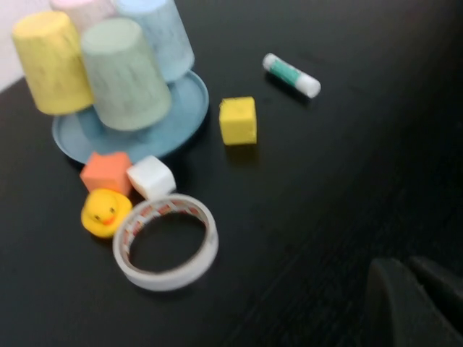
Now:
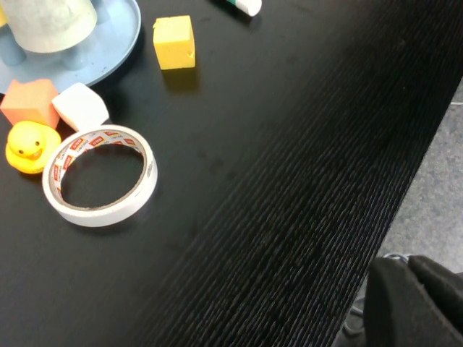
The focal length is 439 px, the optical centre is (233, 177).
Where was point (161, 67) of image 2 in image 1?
[225, 142]
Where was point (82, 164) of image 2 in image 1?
[149, 230]
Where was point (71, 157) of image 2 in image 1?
[140, 224]
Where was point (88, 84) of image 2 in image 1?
[158, 156]
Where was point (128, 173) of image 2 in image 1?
[190, 241]
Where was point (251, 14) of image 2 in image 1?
[310, 96]
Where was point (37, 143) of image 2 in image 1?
[111, 210]
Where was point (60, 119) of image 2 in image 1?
[132, 188]
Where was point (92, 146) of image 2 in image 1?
[159, 213]
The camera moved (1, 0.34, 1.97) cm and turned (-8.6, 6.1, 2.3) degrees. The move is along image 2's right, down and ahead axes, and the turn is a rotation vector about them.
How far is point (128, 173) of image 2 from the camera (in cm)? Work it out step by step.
Same point in image 1: (190, 241)
Lens distortion: small
With the camera's turn undone = (190, 241) rotated by (8.6, -6.1, -2.3) degrees = (144, 178)
Disparity in x = 144 - 128 = 16 px
Pixels from centre = 144 - 233 = -89 px
Depth = (focal length * move right - pixels from centre * move ahead) / disparity = (439 * 1 - (-89) * 1.97) / 16 = (439 - (-175.33)) / 16 = 614.33 / 16 = 38.4 cm
